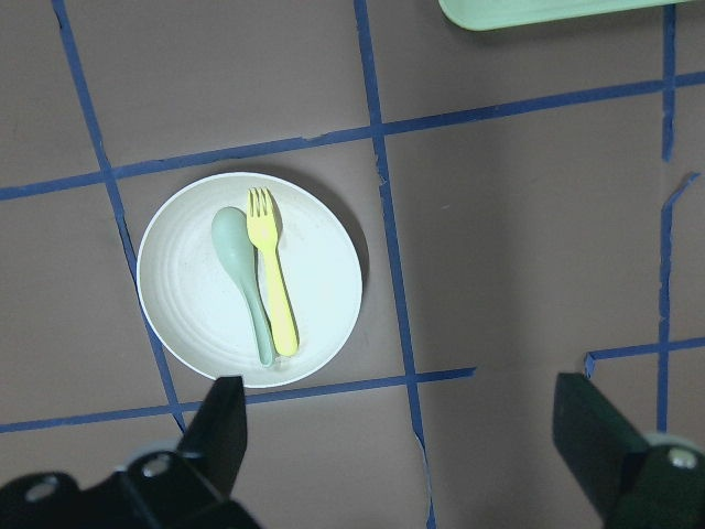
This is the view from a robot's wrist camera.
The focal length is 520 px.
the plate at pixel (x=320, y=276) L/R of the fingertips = left
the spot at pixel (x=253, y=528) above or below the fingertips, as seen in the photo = below
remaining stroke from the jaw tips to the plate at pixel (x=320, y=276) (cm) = 30.6
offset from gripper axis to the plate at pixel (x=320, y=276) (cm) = left by 5.6 / down by 3.7
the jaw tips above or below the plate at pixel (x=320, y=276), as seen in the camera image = below
